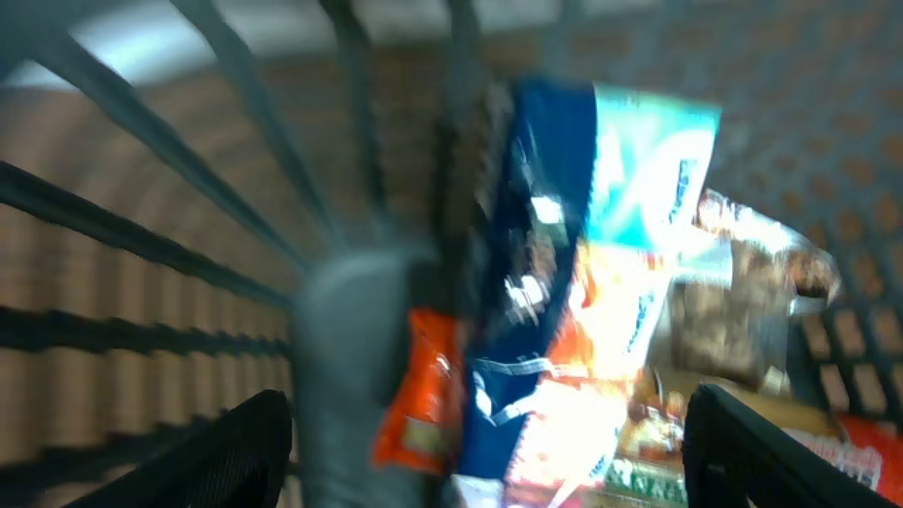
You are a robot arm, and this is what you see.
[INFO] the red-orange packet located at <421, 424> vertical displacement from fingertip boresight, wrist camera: Down by 11.9 cm.
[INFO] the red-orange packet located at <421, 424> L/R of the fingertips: Left.
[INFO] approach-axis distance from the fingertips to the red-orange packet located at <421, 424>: 11.1 cm.
